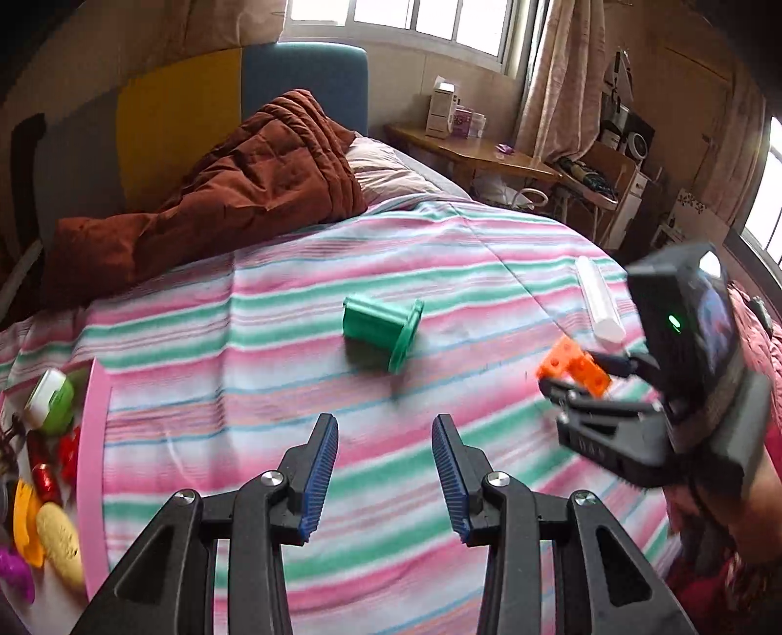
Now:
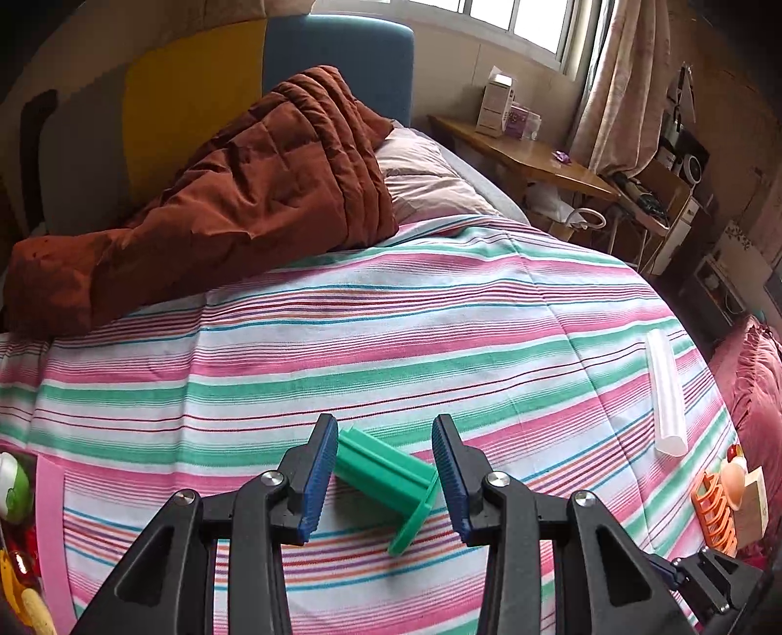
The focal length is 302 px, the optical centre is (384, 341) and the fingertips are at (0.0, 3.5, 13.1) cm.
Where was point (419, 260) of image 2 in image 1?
[386, 222]
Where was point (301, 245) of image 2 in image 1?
[300, 217]
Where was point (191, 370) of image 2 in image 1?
[232, 291]
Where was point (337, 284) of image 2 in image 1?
[330, 236]
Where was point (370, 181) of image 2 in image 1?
[345, 174]
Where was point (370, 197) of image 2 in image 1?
[346, 185]
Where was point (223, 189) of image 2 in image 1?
[240, 180]
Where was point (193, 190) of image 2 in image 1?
[217, 181]
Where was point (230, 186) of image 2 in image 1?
[244, 178]
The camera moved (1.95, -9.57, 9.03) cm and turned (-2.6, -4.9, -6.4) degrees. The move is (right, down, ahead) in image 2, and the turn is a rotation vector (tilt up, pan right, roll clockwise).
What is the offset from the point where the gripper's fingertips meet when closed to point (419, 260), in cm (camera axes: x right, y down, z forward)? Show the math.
Same point in image 1: (386, 222)
Lens distortion: too large to triangulate
Depth ≈ 28.0 cm
Right of the camera ≈ 3.3 cm
Down from the camera ≈ -7.8 cm
From the fingertips = (right, down, depth) - fingertips = (3.3, -7.8, 28.0) - (0.0, 3.5, 13.1) = (3.3, -11.3, 14.9) cm
Between the fingers? no
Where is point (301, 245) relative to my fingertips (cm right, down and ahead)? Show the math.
Same point in image 1: (300, 217)
Lens distortion: too large to triangulate
Depth ≈ 25.4 cm
Right of the camera ≈ -7.5 cm
Down from the camera ≈ -8.6 cm
From the fingertips = (right, down, depth) - fingertips = (-7.5, -8.6, 25.4) - (0.0, 3.5, 13.1) = (-7.5, -12.1, 12.3) cm
Between the fingers? no
